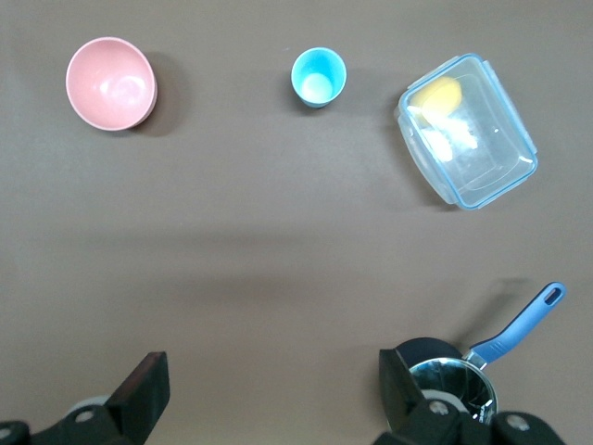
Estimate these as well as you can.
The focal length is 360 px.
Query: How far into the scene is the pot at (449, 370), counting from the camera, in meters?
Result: 0.563 m.
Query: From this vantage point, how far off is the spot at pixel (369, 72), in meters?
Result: 0.581 m.
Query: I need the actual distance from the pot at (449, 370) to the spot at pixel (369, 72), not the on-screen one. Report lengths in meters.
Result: 0.494 m.
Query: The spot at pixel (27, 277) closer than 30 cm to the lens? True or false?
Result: False.
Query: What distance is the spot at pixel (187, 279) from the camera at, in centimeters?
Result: 62.0 cm.
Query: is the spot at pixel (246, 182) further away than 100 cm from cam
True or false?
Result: False.
